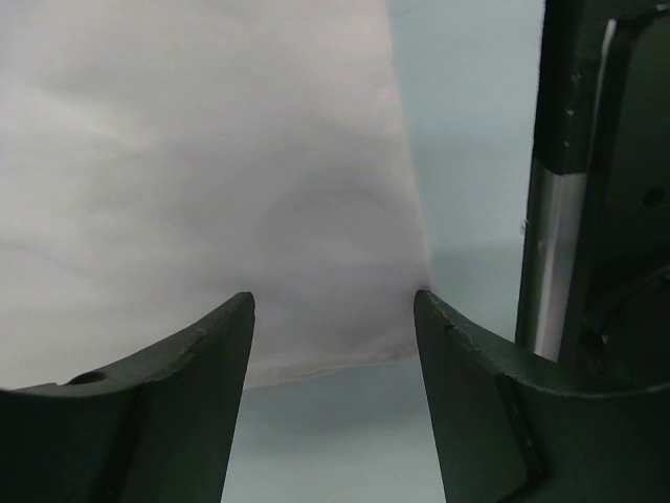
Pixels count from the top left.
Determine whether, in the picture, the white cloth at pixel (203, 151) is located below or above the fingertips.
above
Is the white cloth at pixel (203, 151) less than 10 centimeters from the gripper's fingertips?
yes
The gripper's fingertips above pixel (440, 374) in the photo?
yes
